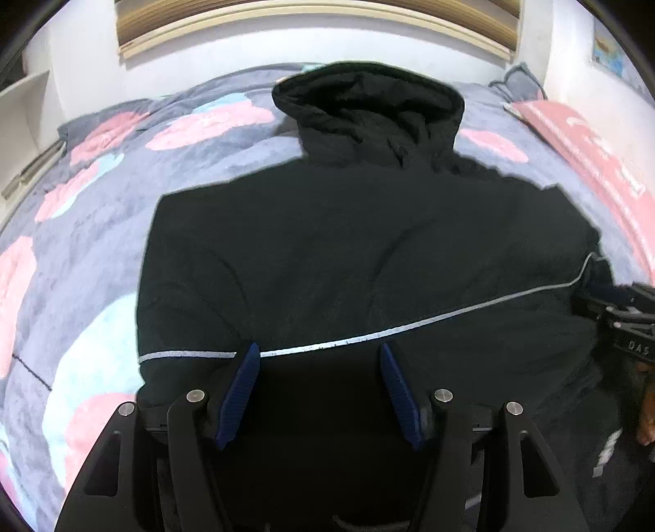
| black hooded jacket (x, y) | (348, 254) |
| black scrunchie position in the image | Not in the image. |
